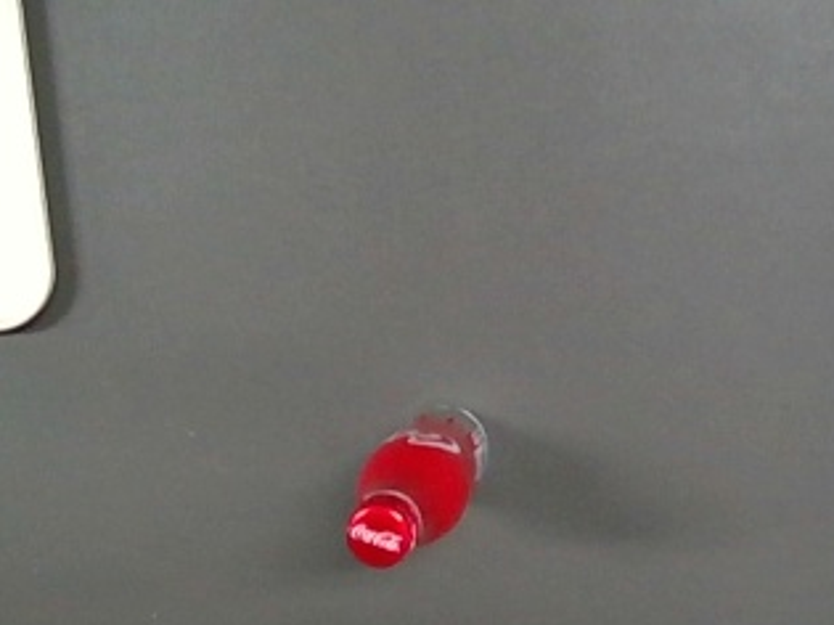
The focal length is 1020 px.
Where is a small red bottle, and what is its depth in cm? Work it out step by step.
Pixel: (419, 480)
Endpoints: (377, 448), (454, 525)
Apparent size = √((454 - 377)² + (525 - 448)²) = 109 px
Real size ≈ 5.3 cm
Depth = focal length · real size / apparent size = 1020 · 5.3 / 109 = 49.6 cm
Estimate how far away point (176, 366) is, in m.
0.592
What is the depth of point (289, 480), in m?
0.601
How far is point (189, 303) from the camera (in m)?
0.586
